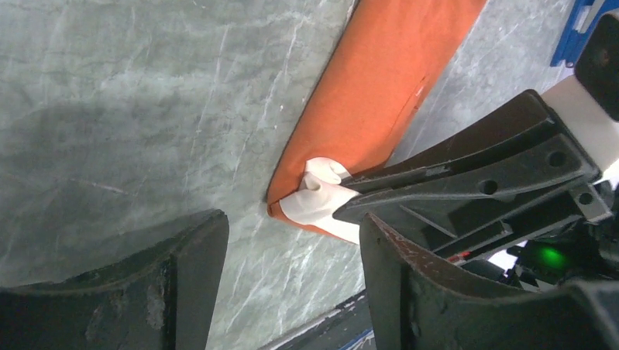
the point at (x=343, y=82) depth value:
16.8 cm
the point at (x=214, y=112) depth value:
13.1 cm
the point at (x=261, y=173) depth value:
16.2 cm
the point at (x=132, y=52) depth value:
10.3 cm
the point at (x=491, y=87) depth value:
34.7 cm
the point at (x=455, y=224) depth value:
20.1 cm
